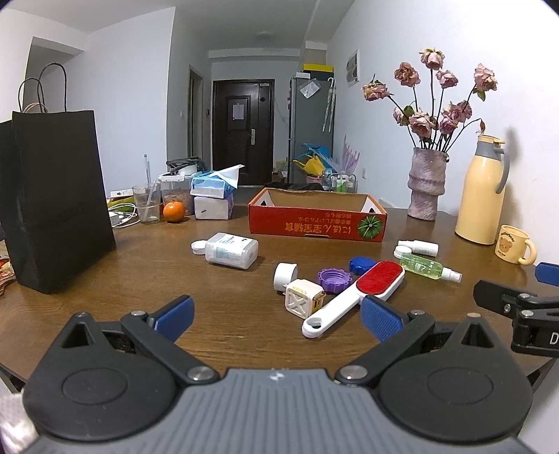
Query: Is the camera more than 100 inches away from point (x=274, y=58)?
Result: Yes.
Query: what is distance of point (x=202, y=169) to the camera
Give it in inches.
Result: 30.8
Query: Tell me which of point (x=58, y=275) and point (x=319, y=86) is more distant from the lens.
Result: point (x=319, y=86)
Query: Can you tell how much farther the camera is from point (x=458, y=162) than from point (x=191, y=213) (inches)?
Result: 5.0
